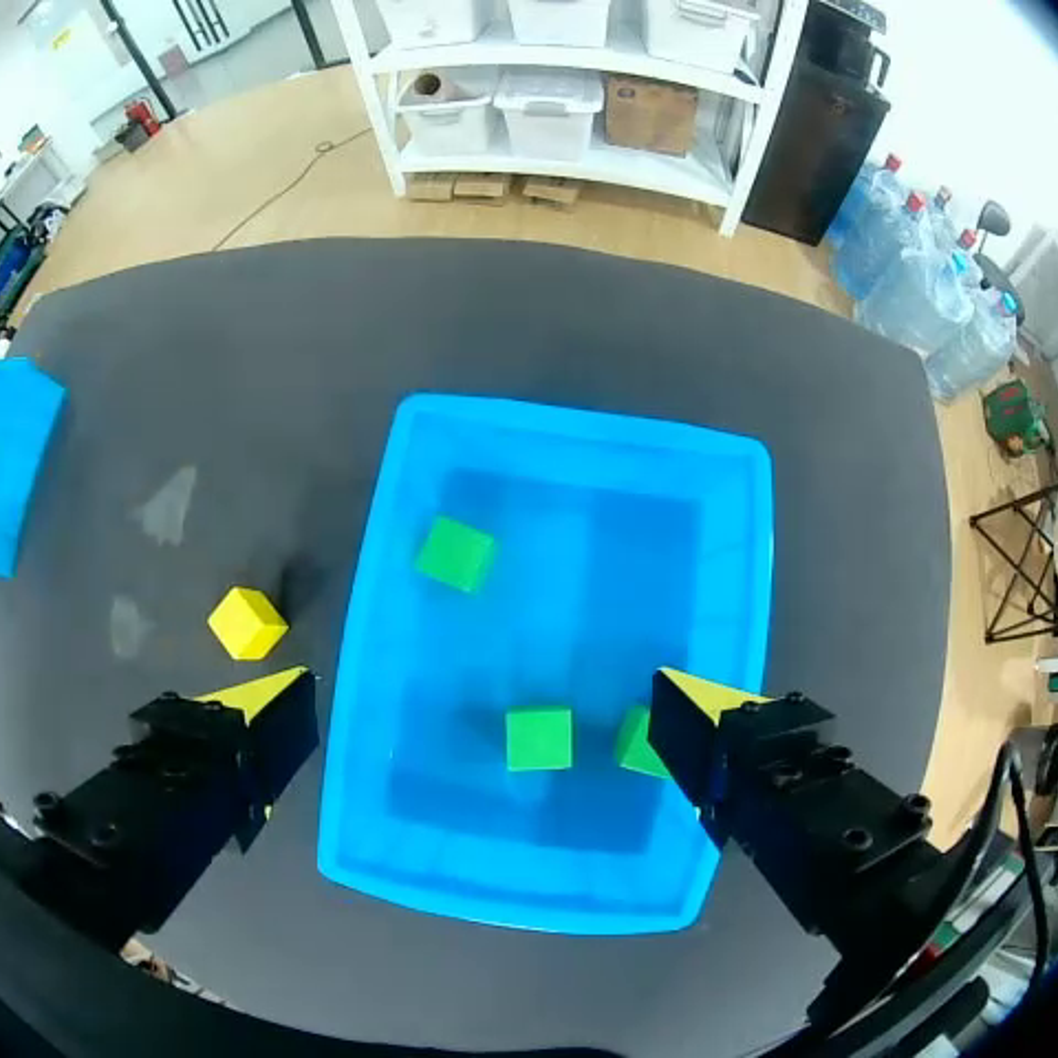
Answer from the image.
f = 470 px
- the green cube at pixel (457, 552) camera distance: 9 inches
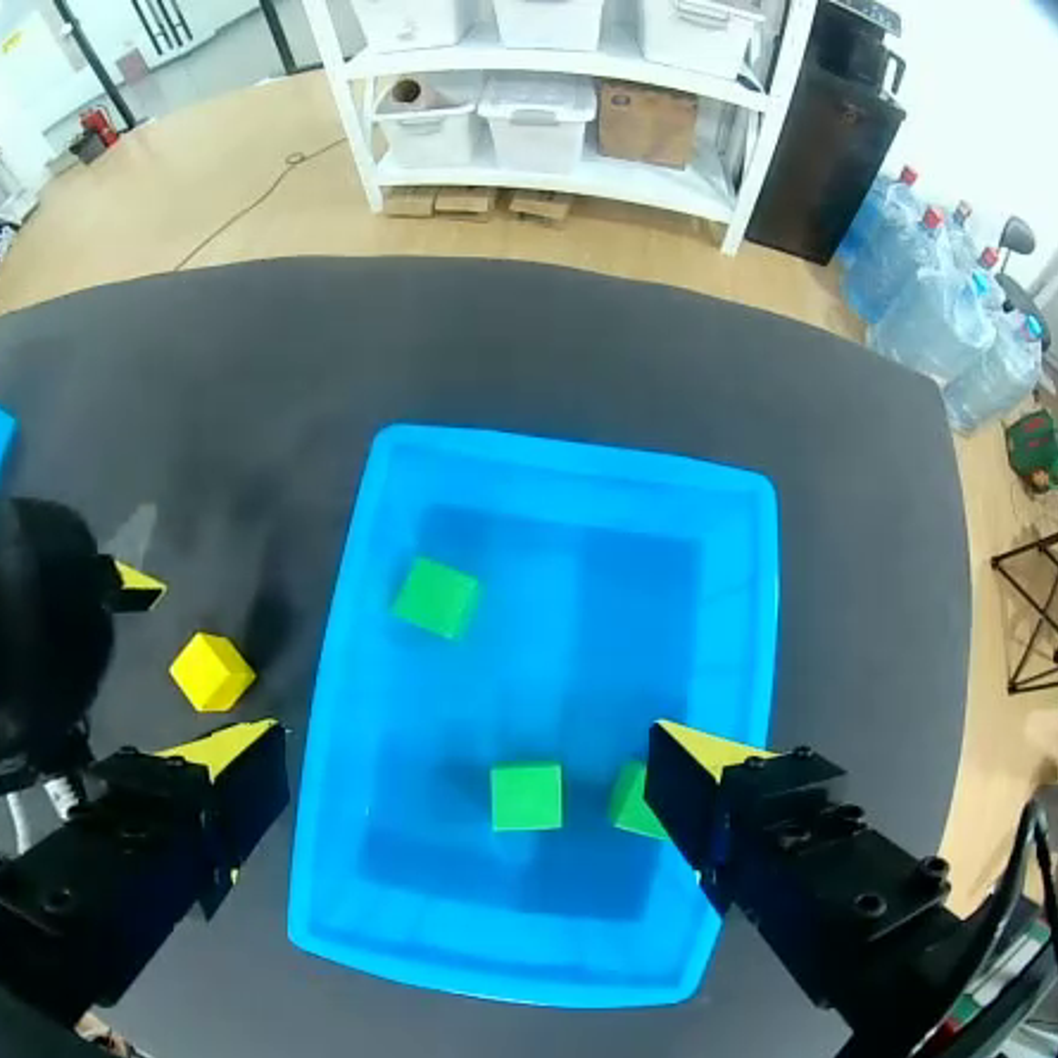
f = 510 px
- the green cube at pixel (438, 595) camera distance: 9 inches
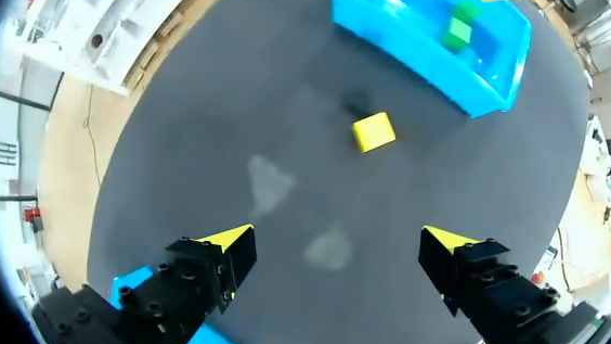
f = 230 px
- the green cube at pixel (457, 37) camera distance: 9 inches
